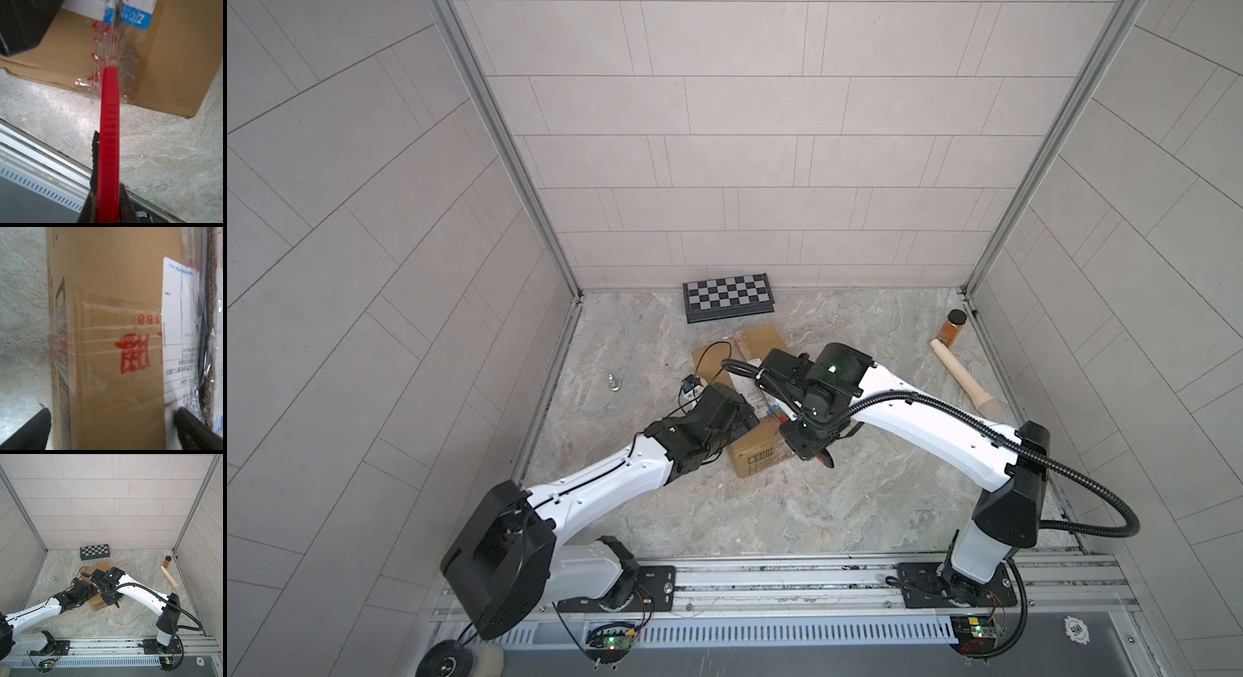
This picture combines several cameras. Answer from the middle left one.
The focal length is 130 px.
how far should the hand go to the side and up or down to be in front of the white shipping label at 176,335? Right 4.4 cm / up 5.0 cm.
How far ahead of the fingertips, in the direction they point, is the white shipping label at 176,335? Roughly 1.8 cm.
